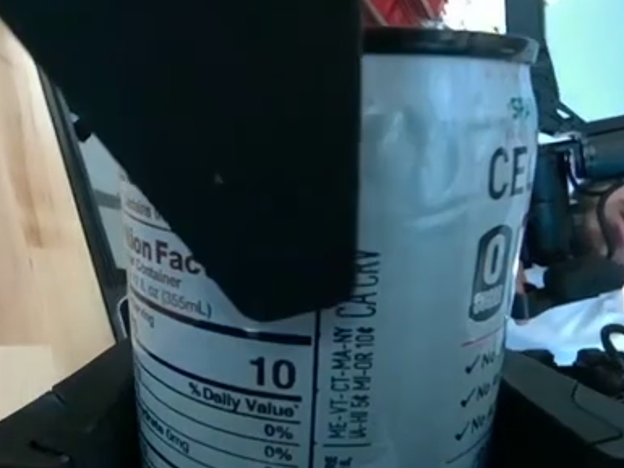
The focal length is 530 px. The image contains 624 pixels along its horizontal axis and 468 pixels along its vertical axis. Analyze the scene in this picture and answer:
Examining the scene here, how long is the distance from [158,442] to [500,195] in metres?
0.055

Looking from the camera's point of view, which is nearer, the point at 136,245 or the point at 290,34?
the point at 290,34

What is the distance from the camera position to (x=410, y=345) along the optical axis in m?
0.061

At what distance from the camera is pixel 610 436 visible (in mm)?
64

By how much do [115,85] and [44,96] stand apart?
439 millimetres

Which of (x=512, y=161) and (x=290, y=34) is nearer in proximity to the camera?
(x=290, y=34)

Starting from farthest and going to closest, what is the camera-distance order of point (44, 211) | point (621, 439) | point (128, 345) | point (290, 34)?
1. point (44, 211)
2. point (128, 345)
3. point (621, 439)
4. point (290, 34)

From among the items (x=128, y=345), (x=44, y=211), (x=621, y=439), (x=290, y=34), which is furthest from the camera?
(x=44, y=211)

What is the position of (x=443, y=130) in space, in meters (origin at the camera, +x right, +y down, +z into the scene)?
(0.013, -0.011, 0.057)

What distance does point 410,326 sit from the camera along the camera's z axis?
6.1 centimetres

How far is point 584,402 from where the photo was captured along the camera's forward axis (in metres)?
0.074

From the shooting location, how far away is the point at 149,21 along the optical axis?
0.041 meters

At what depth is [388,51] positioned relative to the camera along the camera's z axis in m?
0.054

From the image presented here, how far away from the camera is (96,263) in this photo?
35.8 centimetres

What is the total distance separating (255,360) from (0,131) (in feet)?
1.224

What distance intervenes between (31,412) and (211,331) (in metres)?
0.027

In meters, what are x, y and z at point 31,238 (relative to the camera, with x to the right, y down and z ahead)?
(-0.181, 0.003, 0.321)

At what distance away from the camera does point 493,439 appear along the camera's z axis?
81 mm

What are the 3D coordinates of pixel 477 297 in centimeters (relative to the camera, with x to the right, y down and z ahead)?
(2.0, 0.8, 6.5)

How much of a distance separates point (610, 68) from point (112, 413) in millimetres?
3226

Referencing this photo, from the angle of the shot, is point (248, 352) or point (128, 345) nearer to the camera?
point (248, 352)

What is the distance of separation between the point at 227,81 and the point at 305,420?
39mm

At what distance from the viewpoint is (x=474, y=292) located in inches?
2.55
